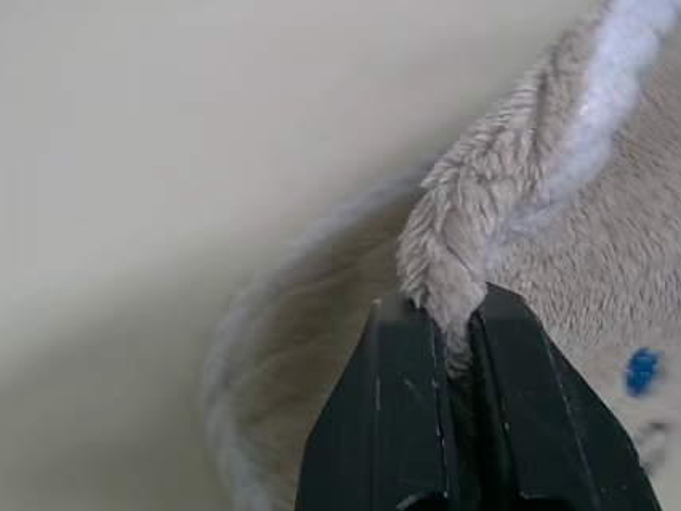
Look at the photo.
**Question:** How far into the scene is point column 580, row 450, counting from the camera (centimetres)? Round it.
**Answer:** About 6 centimetres

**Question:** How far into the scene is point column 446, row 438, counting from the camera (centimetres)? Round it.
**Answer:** About 6 centimetres

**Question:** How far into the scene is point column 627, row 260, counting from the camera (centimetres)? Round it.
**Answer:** About 11 centimetres

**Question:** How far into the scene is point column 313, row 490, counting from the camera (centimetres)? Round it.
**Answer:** About 6 centimetres

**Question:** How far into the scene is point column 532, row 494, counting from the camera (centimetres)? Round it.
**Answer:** About 6 centimetres

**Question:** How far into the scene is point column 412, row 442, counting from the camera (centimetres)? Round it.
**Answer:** About 6 centimetres

